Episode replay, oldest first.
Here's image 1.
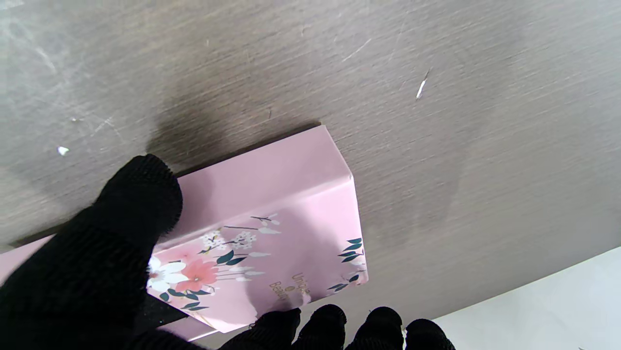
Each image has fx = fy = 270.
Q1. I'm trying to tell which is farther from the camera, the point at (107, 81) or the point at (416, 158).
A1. The point at (416, 158).

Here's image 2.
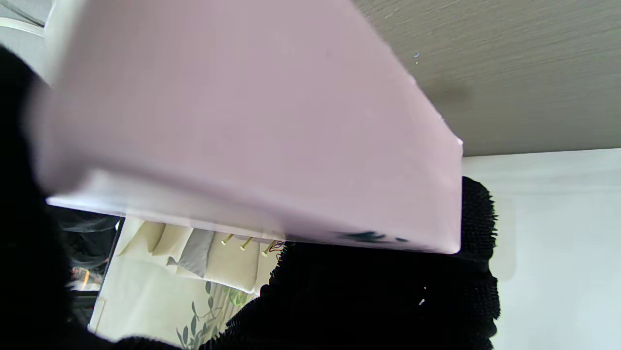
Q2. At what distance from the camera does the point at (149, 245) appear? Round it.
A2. 82 centimeters.

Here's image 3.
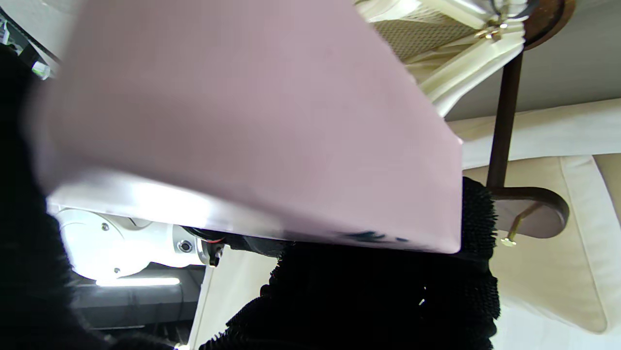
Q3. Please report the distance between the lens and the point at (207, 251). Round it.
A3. 25 centimeters.

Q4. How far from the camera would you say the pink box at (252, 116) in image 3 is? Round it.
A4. 5 centimeters.

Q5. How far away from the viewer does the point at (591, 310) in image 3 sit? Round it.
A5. 30 centimeters.

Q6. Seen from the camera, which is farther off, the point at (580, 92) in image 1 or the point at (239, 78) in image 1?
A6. The point at (580, 92) in image 1.

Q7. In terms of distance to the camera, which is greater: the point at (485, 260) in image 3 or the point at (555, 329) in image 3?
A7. The point at (555, 329) in image 3.

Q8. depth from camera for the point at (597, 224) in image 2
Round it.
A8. 33 centimeters.

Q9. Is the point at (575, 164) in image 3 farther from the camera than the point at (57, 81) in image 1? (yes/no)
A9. Yes.

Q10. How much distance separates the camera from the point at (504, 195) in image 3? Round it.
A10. 23 centimeters.

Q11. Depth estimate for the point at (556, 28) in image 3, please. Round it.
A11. 22 centimeters.

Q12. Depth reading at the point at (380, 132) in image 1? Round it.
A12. 12 centimeters.

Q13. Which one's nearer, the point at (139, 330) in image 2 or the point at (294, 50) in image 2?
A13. The point at (294, 50) in image 2.

